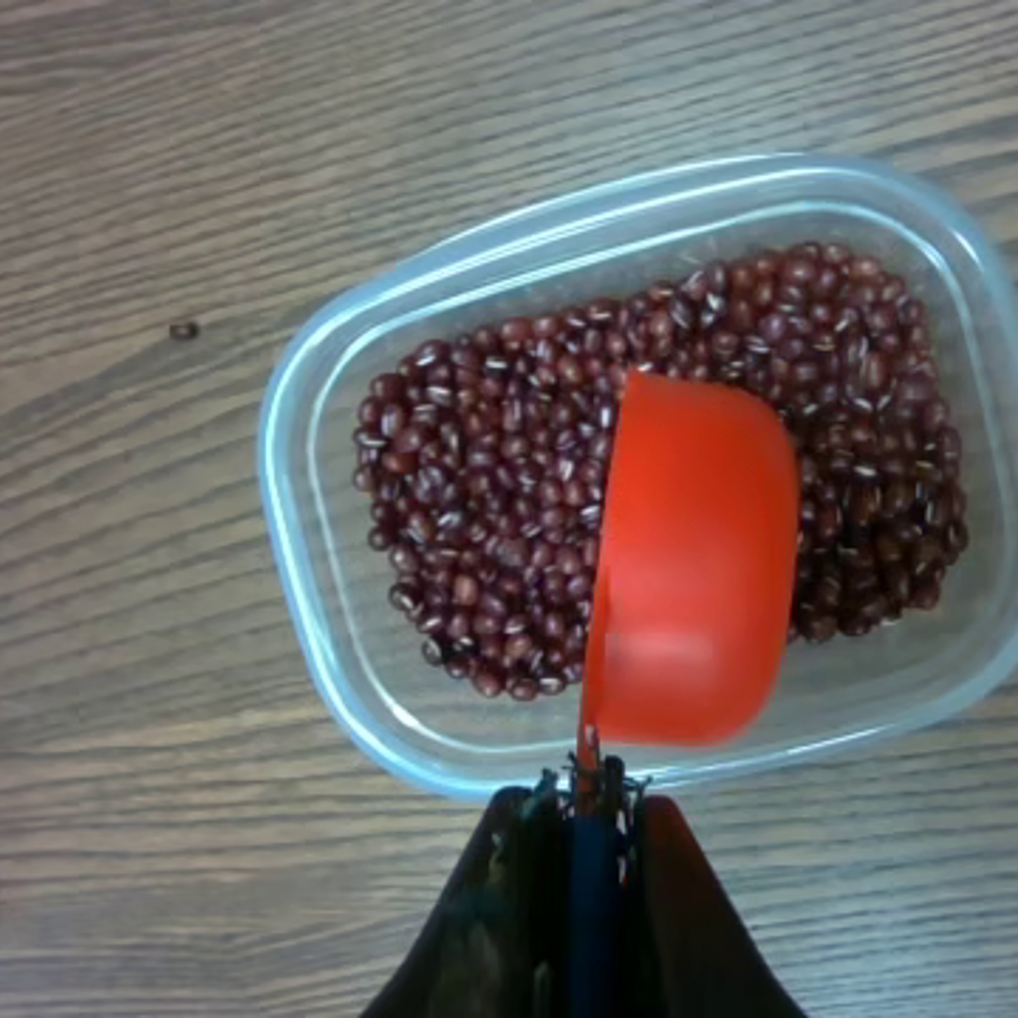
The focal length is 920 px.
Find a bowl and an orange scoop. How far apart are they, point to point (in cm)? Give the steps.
Bowl: at (606, 238), depth: about 18.5 cm
Orange scoop: at (699, 499), depth: about 13.4 cm
Difference in the image plane: about 5.5 cm
Depth difference = 18.5 - 13.4 = 5.1 cm
Distance = sqrt(difference in the image plane^2 + depth difference^2) = sqrt(5.5^2 + 5.1^2) = 7.5 cm
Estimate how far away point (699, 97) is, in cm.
24.1
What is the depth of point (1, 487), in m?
0.291
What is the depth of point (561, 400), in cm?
21.7
